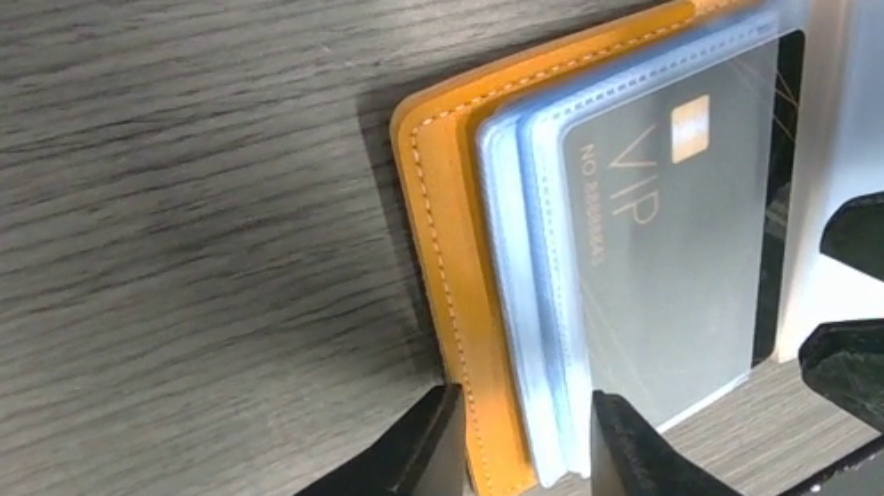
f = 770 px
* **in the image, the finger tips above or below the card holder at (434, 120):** below
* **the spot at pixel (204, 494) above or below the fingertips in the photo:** below
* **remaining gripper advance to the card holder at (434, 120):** 14 mm
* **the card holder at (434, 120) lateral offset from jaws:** 12 mm left
